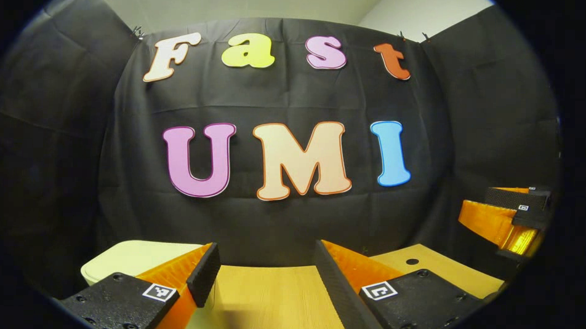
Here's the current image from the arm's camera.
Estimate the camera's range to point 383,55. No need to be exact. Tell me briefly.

It's 0.76 meters away.

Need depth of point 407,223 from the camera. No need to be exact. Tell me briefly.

Its depth is about 0.71 meters.

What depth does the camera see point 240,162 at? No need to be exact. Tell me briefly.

Approximately 0.67 meters.

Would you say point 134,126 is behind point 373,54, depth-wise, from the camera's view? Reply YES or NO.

NO

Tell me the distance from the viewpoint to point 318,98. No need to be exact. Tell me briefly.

Roughly 0.72 meters from the viewpoint.

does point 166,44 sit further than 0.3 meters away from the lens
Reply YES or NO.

YES

